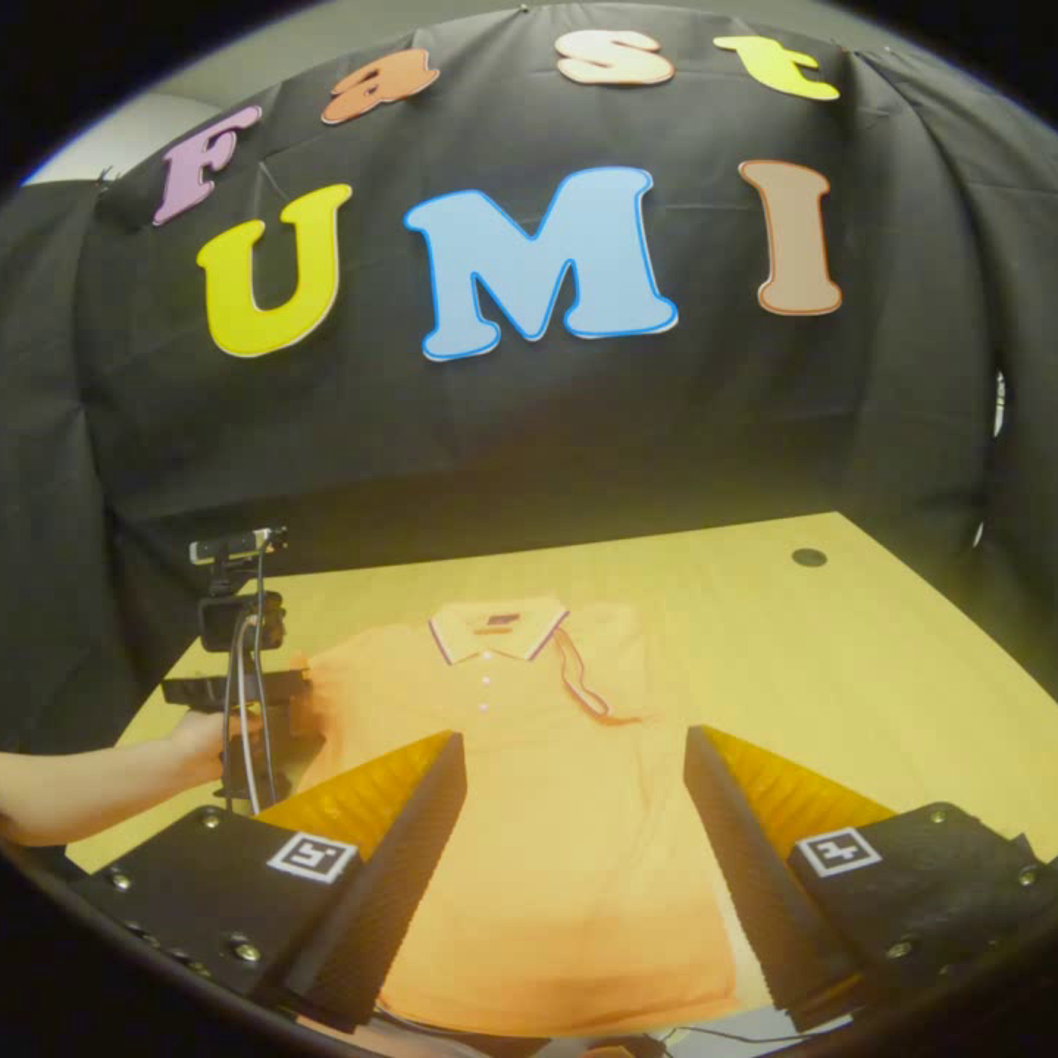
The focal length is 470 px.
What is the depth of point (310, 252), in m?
0.496
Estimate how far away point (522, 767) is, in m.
0.371
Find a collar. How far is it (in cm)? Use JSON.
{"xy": [509, 626], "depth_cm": 55.1}
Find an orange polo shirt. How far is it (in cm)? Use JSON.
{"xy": [562, 891], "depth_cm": 25.6}
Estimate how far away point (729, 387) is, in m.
0.625
